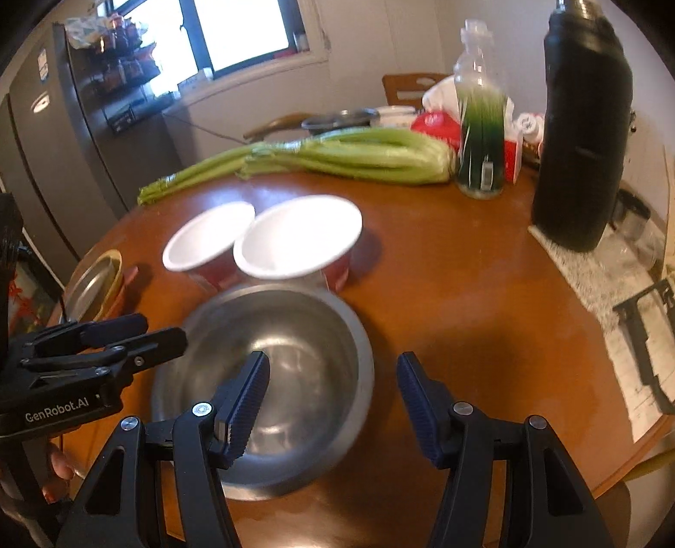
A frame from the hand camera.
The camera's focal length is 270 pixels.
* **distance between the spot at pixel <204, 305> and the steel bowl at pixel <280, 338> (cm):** 6
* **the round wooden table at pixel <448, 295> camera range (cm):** 21
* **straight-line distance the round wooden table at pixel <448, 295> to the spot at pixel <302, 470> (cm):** 17
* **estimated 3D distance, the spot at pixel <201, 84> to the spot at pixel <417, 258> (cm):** 148
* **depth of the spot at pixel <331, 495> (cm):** 12
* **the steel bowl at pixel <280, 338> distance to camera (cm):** 19
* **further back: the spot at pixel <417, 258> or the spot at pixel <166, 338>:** spot at pixel <417, 258>
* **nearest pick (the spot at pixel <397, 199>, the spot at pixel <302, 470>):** spot at pixel <302, 470>
